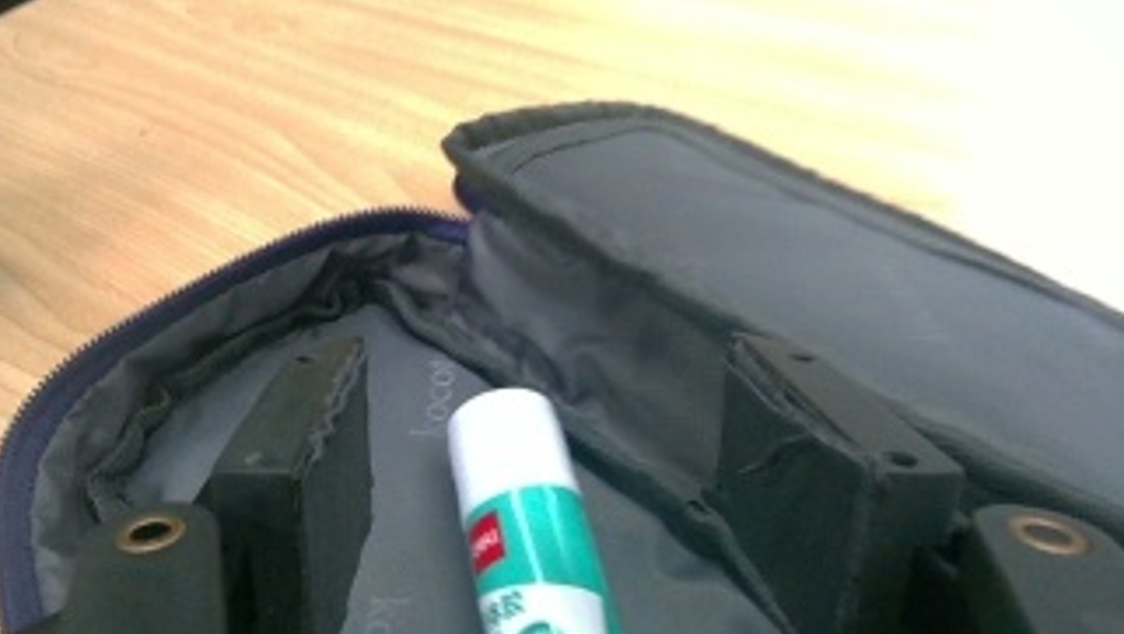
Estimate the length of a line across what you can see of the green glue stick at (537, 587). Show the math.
Actual size ≈ 2.3 cm
Edges: (483, 601), (601, 571)
Apparent size = √((601 - 483)² + (601 - 571)²) = 122 px
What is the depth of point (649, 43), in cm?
32.2
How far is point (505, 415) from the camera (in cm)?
16.5
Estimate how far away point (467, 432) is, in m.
0.166
